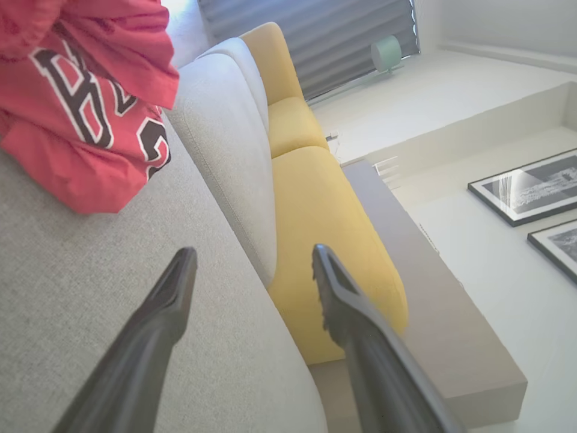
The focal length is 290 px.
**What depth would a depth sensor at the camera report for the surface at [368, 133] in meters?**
About 2.33m

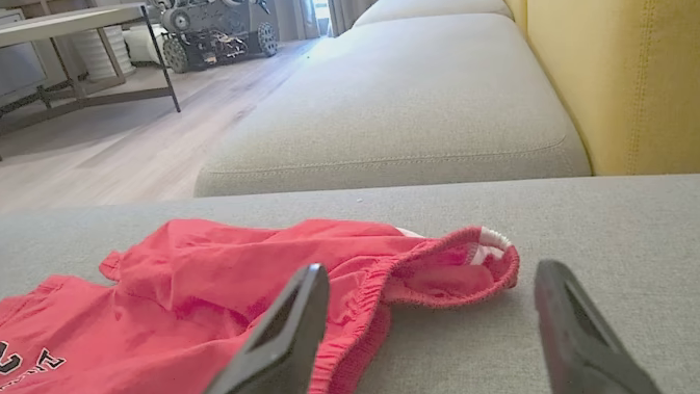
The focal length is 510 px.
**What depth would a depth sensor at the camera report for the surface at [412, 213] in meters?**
About 0.43m

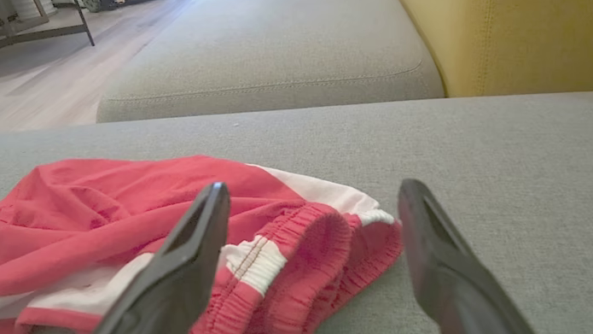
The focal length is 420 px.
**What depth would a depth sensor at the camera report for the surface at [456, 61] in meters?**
About 0.60m

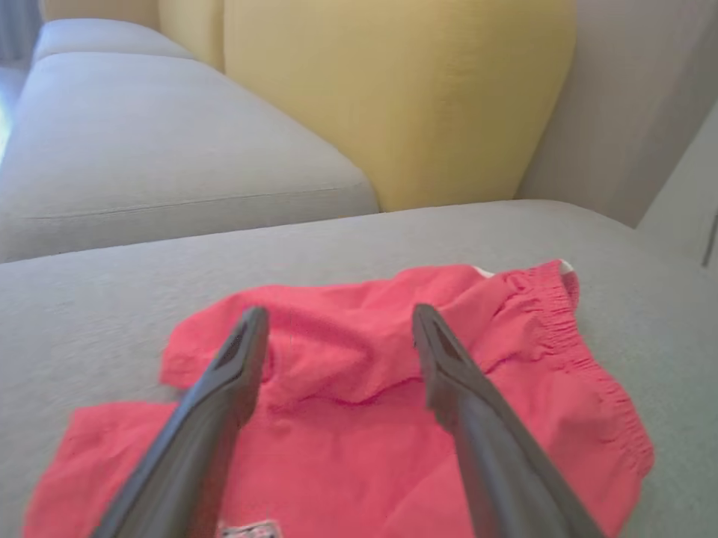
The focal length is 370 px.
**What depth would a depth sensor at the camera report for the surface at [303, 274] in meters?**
About 0.31m

